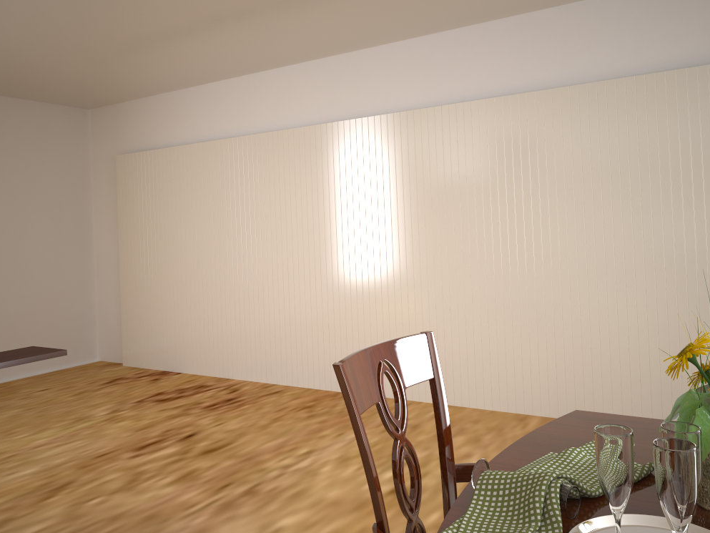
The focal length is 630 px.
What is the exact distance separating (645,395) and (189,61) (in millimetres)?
3722

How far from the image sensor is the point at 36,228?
18.7ft

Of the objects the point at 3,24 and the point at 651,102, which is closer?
the point at 651,102

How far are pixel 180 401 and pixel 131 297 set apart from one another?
1635mm

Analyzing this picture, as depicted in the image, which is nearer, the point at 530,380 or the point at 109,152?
the point at 530,380

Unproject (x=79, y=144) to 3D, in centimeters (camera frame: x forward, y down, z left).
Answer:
(603, -117, 265)

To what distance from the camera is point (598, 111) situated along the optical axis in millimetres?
3541

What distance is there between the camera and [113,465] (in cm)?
335

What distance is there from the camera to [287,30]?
12.9 feet

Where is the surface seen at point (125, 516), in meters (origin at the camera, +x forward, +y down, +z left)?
(2.74, 1.04, 0.96)

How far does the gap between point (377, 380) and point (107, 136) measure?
560 cm

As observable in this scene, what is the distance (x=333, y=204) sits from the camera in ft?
15.0

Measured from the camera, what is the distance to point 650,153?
3.42 m

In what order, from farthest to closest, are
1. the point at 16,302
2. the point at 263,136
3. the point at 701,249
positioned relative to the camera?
the point at 16,302 > the point at 263,136 > the point at 701,249

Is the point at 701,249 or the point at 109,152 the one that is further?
the point at 109,152

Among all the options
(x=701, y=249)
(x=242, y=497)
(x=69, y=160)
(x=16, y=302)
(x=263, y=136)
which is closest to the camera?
(x=242, y=497)

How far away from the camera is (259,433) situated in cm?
378

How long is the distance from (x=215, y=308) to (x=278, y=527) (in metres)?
2.89

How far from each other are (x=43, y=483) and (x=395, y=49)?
10.9ft

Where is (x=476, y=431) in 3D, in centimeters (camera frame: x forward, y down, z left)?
(363, 92, -68)

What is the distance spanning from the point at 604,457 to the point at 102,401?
14.8 ft

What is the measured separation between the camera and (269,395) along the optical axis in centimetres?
464

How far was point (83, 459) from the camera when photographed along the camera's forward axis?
3.46 meters
